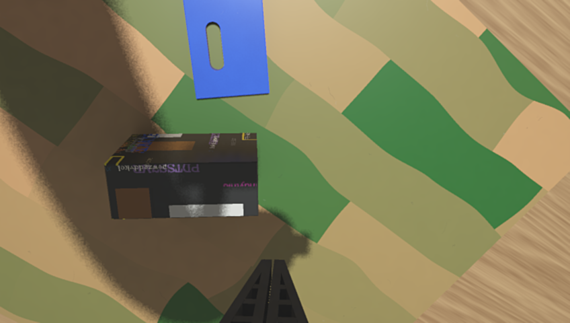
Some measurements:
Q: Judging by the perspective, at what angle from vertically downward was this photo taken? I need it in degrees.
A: 20
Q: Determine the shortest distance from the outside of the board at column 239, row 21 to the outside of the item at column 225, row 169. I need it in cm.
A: 2.9
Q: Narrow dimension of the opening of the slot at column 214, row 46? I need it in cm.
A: 1.1
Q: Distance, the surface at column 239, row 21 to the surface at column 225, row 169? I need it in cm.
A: 10.9
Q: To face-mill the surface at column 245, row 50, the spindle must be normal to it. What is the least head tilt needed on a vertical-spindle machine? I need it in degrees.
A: 0
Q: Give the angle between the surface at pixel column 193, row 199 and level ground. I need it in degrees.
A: 0
